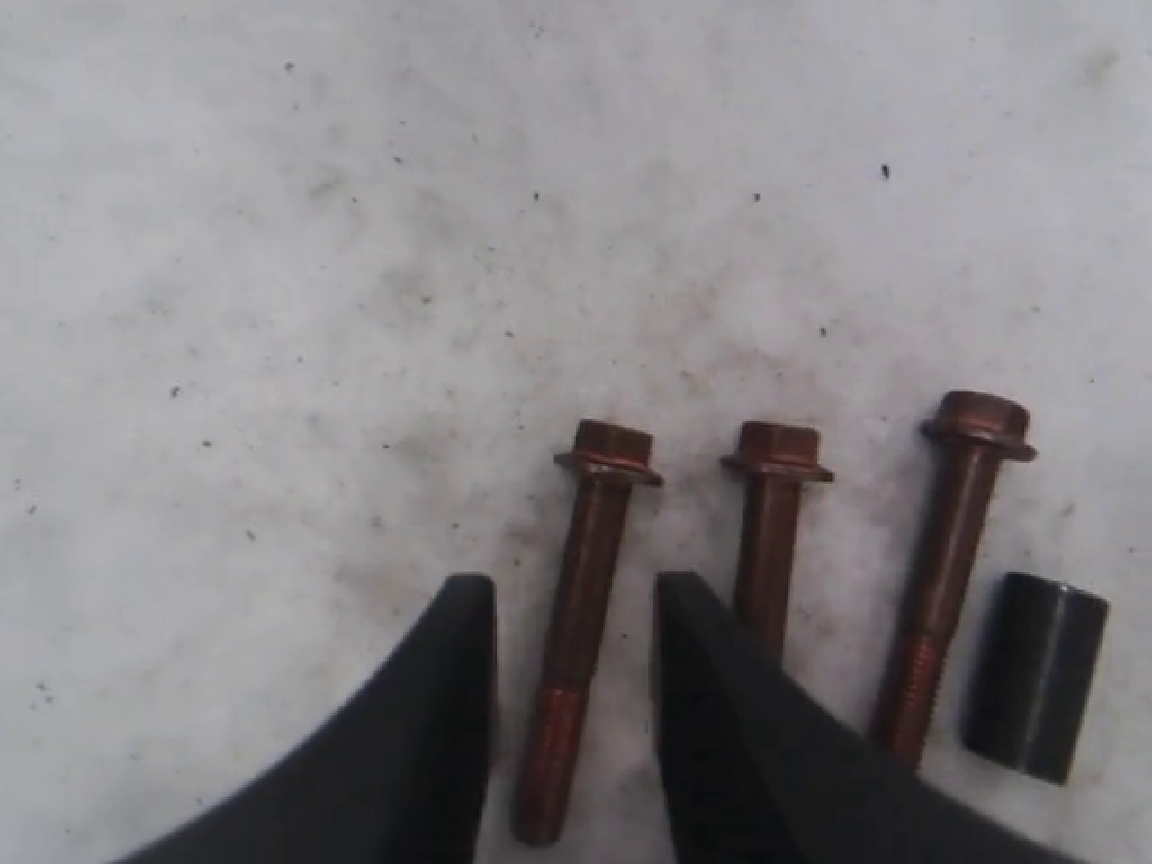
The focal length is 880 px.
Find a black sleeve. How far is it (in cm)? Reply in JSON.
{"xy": [1037, 677], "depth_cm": 15.8}
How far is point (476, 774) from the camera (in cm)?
10.0
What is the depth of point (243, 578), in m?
0.159
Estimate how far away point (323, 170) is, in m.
0.168
